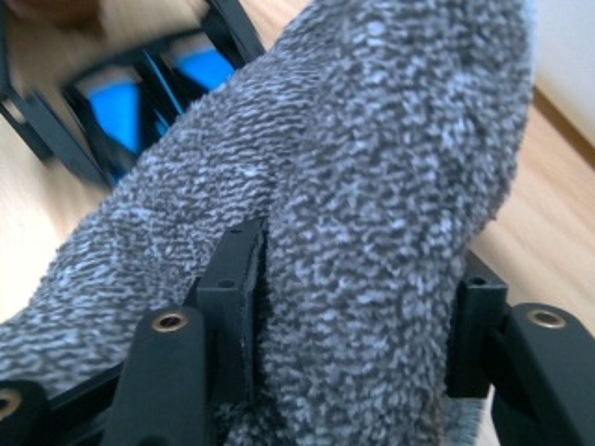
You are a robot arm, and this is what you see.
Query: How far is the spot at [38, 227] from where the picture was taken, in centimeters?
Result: 15.4 centimeters
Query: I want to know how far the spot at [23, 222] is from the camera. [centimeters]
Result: 15.6 centimeters
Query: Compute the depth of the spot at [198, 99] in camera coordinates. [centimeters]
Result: 14.8 centimeters
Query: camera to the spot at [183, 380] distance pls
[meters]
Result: 0.053 meters
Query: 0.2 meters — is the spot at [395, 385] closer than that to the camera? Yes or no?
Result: yes
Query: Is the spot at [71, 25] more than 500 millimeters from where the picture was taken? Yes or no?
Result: no
